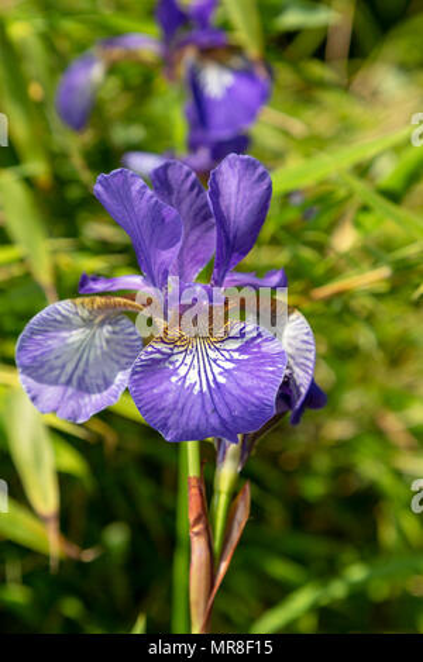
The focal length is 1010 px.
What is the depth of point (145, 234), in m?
0.243
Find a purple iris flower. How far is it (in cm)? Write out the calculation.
Location: (175, 364)
Opposite edges: (85, 420), (246, 158)
Size in pixels = sqrt((246 - 85)^2 + (420 - 158)^2) = 308 px
Actual size: about 7.5 cm
Distance = focal length * actual size / size in pixels = 1010 * 7.5 / 308 = 24.6 cm
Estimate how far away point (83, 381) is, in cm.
25.6
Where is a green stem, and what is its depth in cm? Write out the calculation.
Location: (181, 554)
Opposite edges: (179, 633), (181, 445)
Size in pixels = sqrt((181 - 179)^2 + (633 - 445)^2) = 188 px
Actual size: about 5.6 cm
Distance = focal length * actual size / size in pixels = 1010 * 5.6 / 188 = 30.1 cm
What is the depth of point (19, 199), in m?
0.360
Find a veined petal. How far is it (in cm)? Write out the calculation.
Location: (209, 383)
Opposite edges: (133, 397), (284, 369)
Size in pixels = sqrt((284 - 133)^2 + (397 - 369)^2) = 154 px
Actual size: about 3.6 cm
Distance = focal length * actual size / size in pixels = 1010 * 3.6 / 154 = 23.6 cm
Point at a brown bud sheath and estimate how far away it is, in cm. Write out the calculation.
Location: (199, 555)
Opposite edges: (196, 476), (200, 633)
Size in pixels = sqrt((200 - 196)^2 + (633 - 476)^2) = 157 px
Actual size: about 3.9 cm
Distance = focal length * actual size / size in pixels = 1010 * 3.9 / 157 = 25.1 cm
